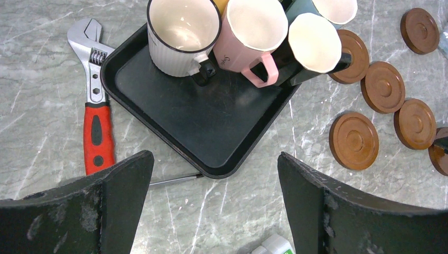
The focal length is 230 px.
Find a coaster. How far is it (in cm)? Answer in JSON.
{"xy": [353, 135], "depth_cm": 43.2}
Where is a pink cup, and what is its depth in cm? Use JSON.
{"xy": [254, 29], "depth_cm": 29.5}
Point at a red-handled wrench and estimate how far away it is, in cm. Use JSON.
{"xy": [84, 34], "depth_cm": 31.3}
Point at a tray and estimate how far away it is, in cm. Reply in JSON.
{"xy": [212, 120], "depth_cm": 36.1}
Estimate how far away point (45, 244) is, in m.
0.062
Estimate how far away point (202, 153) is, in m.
0.350
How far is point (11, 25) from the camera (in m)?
0.302
